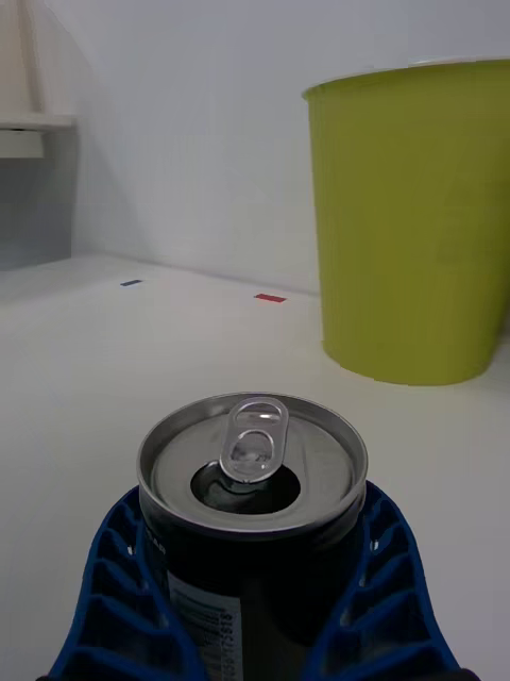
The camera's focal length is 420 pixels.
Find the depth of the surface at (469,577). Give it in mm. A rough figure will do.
189 mm.

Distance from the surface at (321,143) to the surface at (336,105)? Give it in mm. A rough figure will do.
Estimated: 33 mm.

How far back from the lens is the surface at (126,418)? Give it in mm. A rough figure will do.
Its depth is about 320 mm.

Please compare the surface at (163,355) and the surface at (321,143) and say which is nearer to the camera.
Looks like the surface at (321,143).

